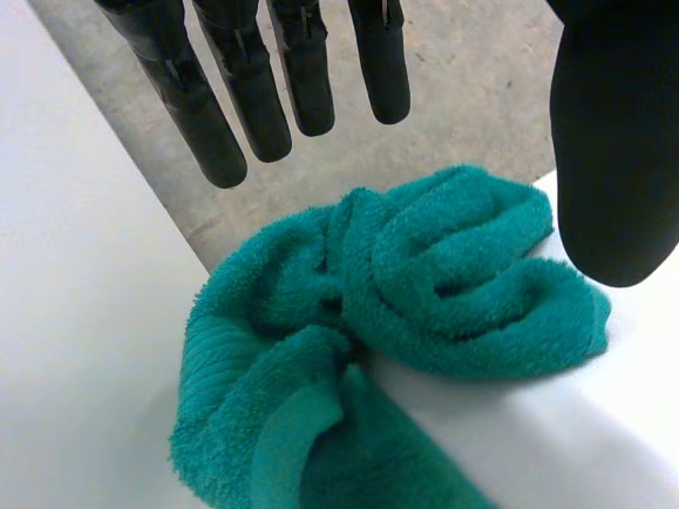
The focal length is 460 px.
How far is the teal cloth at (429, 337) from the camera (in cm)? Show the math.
Physical span ≈ 16.7 cm
Endpoints: (185, 337), (605, 337)
Span in pixels = 605 − 185 = 420 px
Distance = focal length × physical span ÷ span in pixels = 460 × 16.7 ÷ 420 = 18.3 cm
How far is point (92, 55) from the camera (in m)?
0.425
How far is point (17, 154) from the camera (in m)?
0.302
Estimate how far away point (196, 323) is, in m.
0.201
